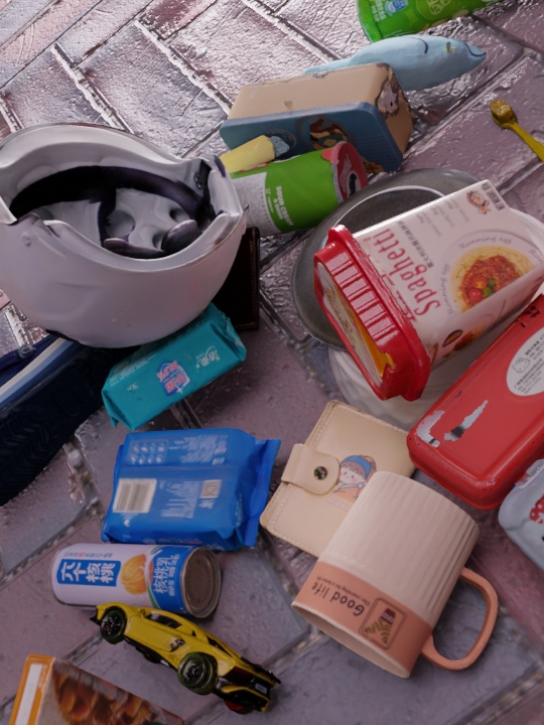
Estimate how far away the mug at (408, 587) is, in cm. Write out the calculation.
Endpoints: (331, 537), (491, 634)
True size ≈ 12.1 cm
Apparent size = sqrt((491 - 331)^2 + (634 - 537)^2) = 187 px
Focal length ≈ 920 px
Distance = focal length * true size / apparent size = 920 * 12.1 / 187 = 59.5 cm
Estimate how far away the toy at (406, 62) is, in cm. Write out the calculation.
Endpoints: (304, 72), (484, 50)
True size ≈ 16.9 cm
Apparent size = sqrt((484 - 304)^2 + (72 - 50)^2) = 181 px
Distance = focal length * true size / apparent size = 920 * 16.9 / 181 = 85.9 cm
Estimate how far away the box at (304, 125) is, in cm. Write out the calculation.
Endpoints: (235, 97), (413, 127)
True size ≈ 17.0 cm
Apparent size = sqrt((413 - 235)^2 + (127 - 97)^2) = 181 px
Distance = focal length * true size / apparent size = 920 * 17.0 / 181 = 86.4 cm
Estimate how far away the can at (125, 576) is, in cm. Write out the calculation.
Endpoints: (50, 567), (221, 585)
True size ≈ 13.5 cm
Apparent size = sqrt((221 - 50)^2 + (585 - 567)^2) = 172 px
Distance = focal length * true size / apparent size = 920 * 13.5 / 172 = 72.2 cm
